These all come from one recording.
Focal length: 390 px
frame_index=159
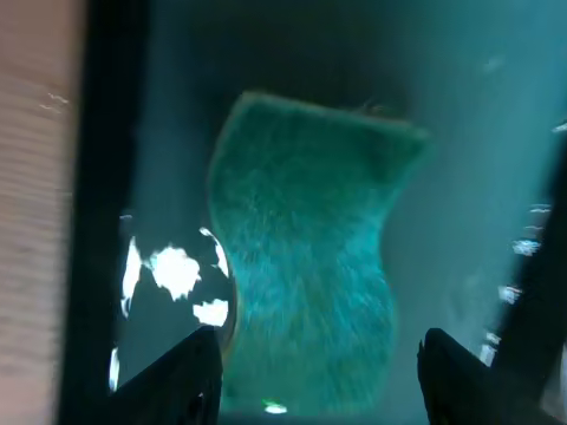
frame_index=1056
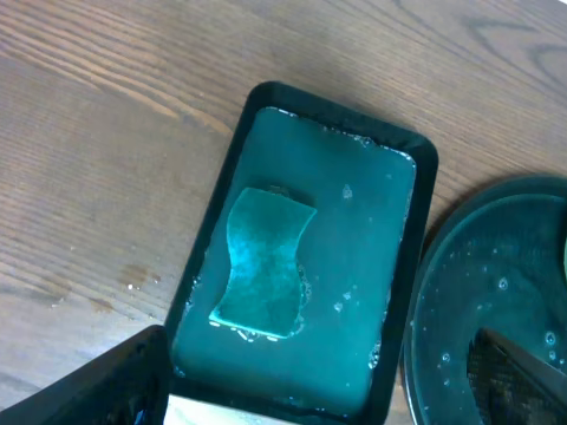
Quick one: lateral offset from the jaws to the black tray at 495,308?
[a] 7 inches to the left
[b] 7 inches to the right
b
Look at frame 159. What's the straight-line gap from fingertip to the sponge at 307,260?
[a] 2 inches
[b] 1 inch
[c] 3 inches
a
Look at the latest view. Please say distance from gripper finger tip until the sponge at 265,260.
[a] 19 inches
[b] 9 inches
b
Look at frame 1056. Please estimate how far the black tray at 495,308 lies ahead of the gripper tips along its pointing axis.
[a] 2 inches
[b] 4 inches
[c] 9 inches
c
